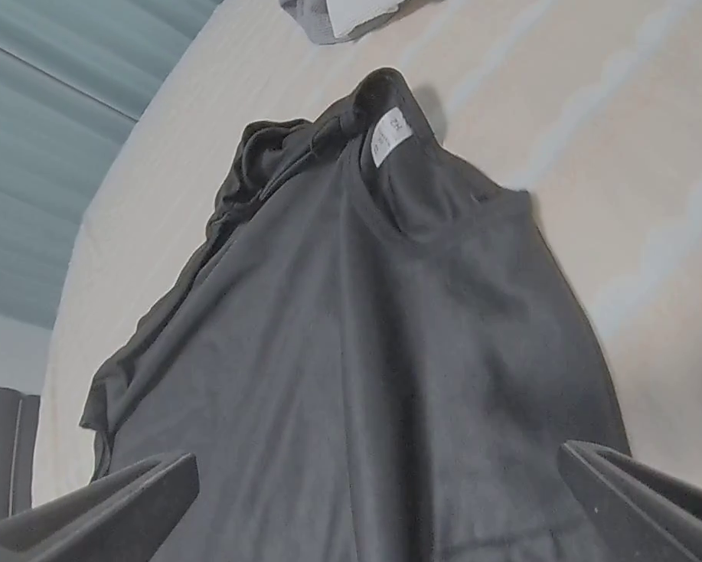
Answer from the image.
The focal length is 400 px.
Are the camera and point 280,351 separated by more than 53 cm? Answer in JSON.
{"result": false}
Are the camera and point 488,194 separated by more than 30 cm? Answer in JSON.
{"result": false}
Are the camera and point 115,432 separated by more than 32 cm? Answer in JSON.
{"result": true}
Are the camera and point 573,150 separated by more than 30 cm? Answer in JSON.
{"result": false}
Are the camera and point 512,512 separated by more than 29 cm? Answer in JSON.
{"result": false}
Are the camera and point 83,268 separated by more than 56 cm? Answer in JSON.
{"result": true}
